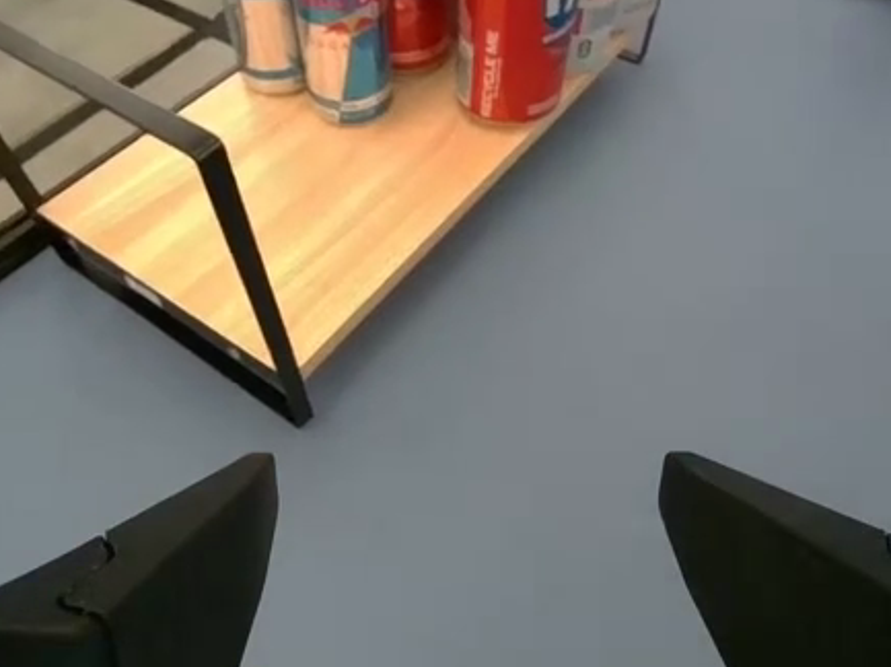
closest to claw, the shelf board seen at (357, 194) or the blue can seen at (344, 21) - the shelf board
TCP to the red strawberry can seen at (517, 21) along tool axis - 296 mm
the red strawberry can seen at (517, 21) in-plane fingertip correction - 47 mm right, 108 mm up
